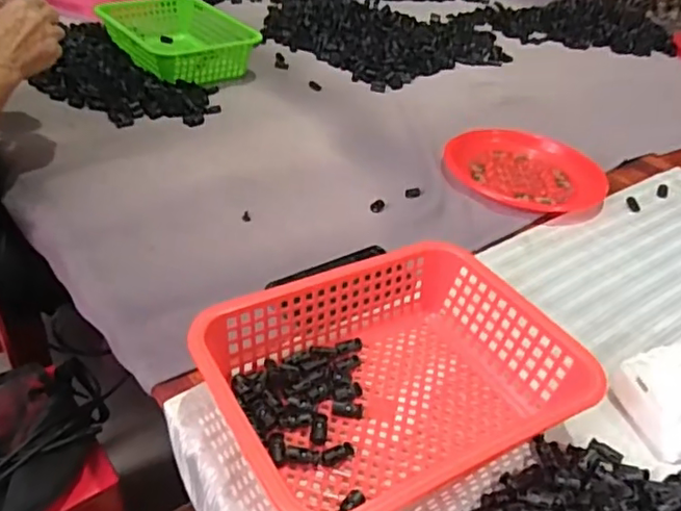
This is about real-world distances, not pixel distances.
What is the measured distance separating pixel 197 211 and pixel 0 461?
359 millimetres

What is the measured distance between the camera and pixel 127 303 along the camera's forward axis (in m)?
0.62

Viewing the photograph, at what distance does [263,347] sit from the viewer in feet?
1.83

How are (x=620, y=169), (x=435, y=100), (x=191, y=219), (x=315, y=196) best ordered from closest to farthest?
1. (x=191, y=219)
2. (x=315, y=196)
3. (x=620, y=169)
4. (x=435, y=100)

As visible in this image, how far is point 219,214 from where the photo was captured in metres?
0.74

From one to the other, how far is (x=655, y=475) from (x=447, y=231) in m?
0.34

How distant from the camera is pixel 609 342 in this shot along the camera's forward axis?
671mm

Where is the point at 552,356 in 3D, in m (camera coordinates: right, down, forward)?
(0.181, 0.087, 0.552)

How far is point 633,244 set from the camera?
2.662 ft

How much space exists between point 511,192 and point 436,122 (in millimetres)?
209

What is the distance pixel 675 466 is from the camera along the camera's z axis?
0.55 m

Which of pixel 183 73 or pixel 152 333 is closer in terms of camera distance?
pixel 152 333

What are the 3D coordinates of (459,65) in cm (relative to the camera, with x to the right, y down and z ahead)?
(23.3, -38.5, 125.0)

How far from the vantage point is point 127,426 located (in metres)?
1.06

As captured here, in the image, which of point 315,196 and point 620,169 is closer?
point 315,196

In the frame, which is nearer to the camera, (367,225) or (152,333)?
(152,333)

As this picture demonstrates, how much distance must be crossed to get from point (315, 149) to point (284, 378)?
1.444 feet

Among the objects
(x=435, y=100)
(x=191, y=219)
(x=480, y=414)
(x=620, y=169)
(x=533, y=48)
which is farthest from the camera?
(x=533, y=48)

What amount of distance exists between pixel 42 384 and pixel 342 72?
0.74 metres

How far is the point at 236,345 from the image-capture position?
539mm

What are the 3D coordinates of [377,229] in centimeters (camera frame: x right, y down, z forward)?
(4.4, -3.4, 77.4)

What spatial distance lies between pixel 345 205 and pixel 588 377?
38.2cm

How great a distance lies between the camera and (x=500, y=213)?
2.665 feet
